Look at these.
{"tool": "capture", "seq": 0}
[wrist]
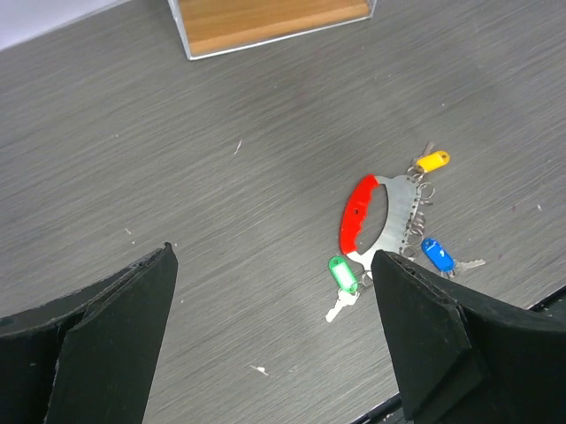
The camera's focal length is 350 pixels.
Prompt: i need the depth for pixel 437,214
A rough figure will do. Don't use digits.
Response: four hundred sixty-two millimetres

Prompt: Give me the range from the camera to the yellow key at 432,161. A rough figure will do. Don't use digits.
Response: four hundred seventy-seven millimetres

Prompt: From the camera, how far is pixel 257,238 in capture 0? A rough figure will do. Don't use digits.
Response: four hundred fifty-three millimetres

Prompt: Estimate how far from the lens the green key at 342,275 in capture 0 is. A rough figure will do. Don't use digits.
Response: four hundred thirty-four millimetres

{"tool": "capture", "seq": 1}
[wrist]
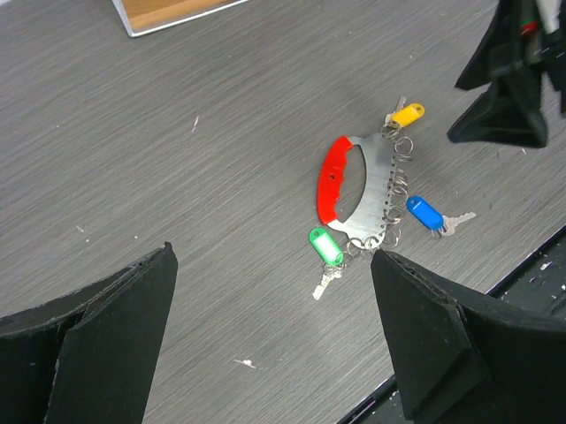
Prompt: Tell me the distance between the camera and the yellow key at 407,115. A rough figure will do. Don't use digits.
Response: four hundred forty-two millimetres

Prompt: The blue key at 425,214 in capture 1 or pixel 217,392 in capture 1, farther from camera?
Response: the blue key at 425,214 in capture 1

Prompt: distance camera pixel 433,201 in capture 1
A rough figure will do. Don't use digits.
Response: four hundred sixteen millimetres

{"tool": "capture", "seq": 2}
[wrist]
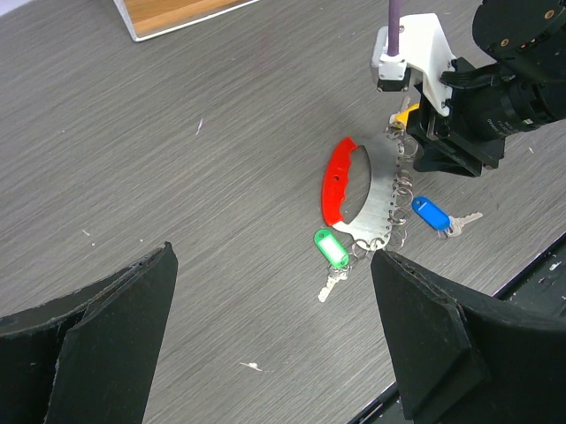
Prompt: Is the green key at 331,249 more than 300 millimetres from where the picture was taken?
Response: yes

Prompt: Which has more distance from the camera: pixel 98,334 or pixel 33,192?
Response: pixel 33,192

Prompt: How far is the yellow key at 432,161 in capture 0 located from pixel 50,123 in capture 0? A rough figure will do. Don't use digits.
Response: five hundred fifty millimetres

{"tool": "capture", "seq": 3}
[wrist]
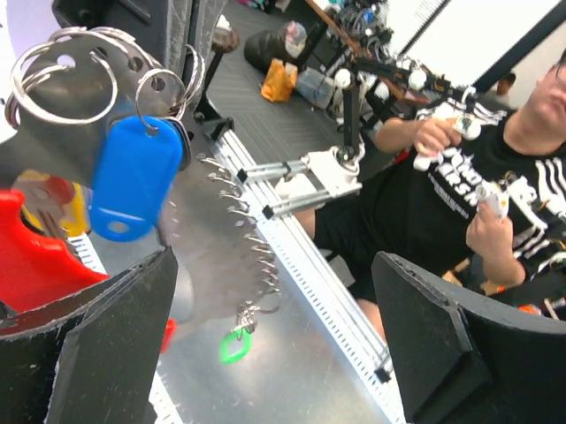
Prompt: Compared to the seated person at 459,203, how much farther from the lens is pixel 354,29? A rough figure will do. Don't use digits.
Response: one thousand six hundred fifty-one millimetres

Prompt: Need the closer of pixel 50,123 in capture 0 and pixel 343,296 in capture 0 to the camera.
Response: pixel 343,296 in capture 0

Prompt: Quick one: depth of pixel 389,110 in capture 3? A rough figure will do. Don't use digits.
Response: three thousand thirty-eight millimetres

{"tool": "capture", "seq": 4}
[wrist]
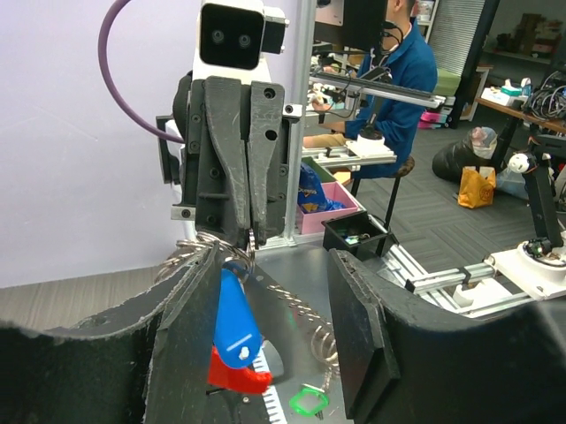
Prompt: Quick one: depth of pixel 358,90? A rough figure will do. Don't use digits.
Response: nine hundred seventeen millimetres

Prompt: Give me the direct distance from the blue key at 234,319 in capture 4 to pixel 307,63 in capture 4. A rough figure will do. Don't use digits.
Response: six hundred eighty millimetres

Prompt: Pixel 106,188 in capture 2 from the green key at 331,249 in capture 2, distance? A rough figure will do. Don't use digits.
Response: two hundred seventy-nine millimetres

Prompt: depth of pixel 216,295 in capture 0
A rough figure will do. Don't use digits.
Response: four hundred thirty-two millimetres

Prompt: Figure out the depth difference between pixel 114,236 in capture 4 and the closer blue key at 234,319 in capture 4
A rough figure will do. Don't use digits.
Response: six hundred forty-eight millimetres

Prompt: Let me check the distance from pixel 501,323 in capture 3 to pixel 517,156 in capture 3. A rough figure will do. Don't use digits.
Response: one thousand twenty-five millimetres

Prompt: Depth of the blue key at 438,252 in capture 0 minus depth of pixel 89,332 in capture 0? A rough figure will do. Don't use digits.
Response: three hundred sixty-four millimetres

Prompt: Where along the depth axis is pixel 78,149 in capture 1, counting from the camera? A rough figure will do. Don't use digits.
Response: four hundred thirty millimetres

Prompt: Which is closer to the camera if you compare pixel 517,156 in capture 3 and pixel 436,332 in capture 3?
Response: pixel 436,332 in capture 3

